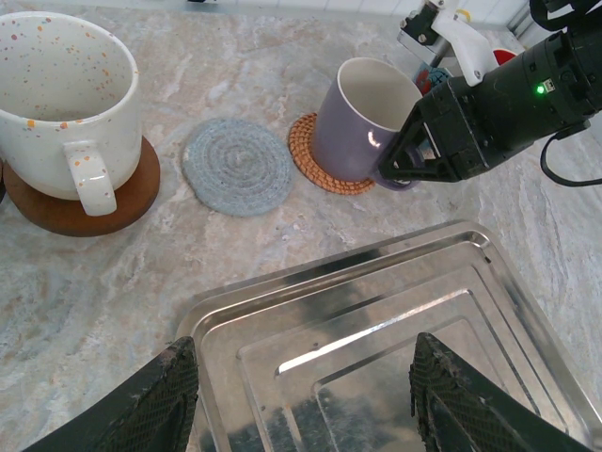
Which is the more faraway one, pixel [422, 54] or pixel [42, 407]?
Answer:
pixel [422, 54]
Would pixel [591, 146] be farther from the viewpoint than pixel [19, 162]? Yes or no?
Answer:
yes
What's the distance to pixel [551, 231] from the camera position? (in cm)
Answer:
about 45.7 cm
